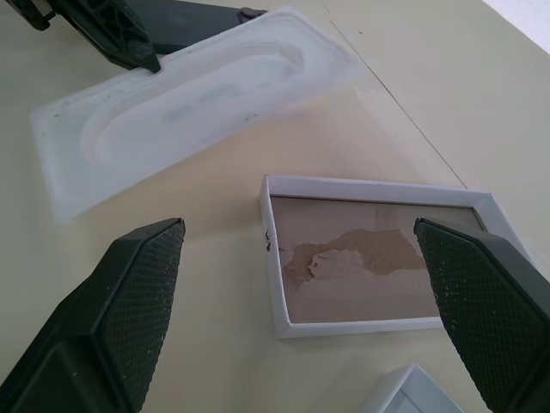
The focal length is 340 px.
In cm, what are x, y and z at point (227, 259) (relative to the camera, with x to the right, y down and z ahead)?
(-2.4, 3.0, 19.2)

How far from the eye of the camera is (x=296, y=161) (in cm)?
24.9

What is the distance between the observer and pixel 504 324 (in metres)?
0.06

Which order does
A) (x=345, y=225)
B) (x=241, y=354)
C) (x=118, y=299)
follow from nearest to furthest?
1. (x=118, y=299)
2. (x=241, y=354)
3. (x=345, y=225)

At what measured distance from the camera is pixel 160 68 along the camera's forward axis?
21.0 cm

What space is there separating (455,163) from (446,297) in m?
0.26

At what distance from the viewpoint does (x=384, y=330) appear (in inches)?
7.43

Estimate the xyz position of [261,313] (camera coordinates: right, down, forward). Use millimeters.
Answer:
(-5, 57, 179)

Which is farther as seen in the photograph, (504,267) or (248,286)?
(248,286)

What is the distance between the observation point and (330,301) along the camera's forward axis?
0.627 ft

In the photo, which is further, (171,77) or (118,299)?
(171,77)

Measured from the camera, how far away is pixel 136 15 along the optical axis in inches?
7.88

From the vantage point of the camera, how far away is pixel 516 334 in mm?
60

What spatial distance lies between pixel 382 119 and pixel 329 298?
0.637ft

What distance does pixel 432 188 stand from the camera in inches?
10.01

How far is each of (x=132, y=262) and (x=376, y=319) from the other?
160 millimetres

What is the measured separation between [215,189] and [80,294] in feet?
0.52

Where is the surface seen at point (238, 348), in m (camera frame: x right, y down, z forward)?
(-0.016, 0.070, 0.165)

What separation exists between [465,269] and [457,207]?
8.65 inches

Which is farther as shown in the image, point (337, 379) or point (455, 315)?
point (337, 379)

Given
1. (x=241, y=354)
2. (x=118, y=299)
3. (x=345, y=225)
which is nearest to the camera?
(x=118, y=299)

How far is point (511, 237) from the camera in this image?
257mm

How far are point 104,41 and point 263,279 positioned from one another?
0.17m
